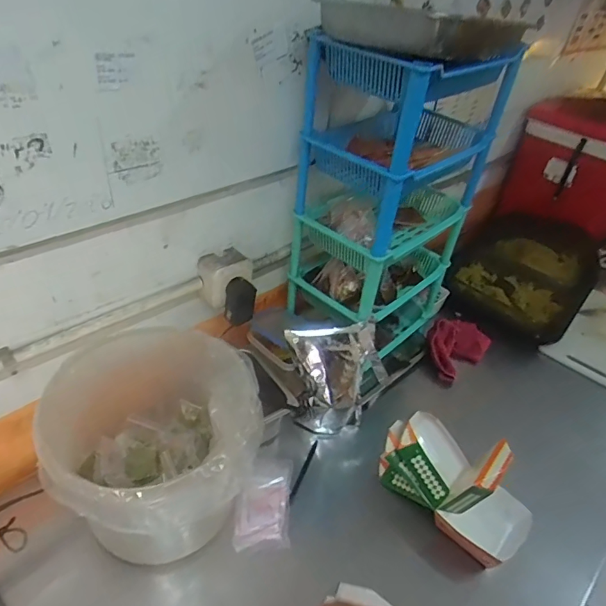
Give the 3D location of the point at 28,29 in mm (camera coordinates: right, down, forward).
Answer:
(-260, -259, 433)

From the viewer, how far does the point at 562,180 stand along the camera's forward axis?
136.6 cm

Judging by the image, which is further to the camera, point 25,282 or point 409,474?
point 409,474

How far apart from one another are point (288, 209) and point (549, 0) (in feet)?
2.79

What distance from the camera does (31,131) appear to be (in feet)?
1.57

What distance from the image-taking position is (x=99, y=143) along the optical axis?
0.53 metres

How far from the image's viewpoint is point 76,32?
460 millimetres

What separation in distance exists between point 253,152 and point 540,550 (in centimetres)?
169.3

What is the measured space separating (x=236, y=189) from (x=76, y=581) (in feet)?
2.19

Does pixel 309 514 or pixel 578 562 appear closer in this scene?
pixel 309 514

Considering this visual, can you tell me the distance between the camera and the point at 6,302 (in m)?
0.56

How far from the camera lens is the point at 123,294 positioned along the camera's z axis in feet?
2.21

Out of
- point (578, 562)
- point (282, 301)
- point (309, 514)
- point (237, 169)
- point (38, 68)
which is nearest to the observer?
point (38, 68)

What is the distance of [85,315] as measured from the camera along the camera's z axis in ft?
2.12

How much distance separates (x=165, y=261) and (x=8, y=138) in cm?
27.4

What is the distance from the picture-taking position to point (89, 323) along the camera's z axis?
0.65m

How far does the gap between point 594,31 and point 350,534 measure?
1725mm

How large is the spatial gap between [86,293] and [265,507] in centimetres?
42.1

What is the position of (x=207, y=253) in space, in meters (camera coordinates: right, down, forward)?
(-0.158, -0.082, 0.752)

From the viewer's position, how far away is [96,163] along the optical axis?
0.54m

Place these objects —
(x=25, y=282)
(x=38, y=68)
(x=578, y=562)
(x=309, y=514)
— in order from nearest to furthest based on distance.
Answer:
(x=38, y=68) < (x=25, y=282) < (x=309, y=514) < (x=578, y=562)

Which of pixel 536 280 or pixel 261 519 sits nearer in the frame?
pixel 261 519

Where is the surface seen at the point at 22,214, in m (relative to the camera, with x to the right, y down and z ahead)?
(-0.316, -0.099, 0.515)
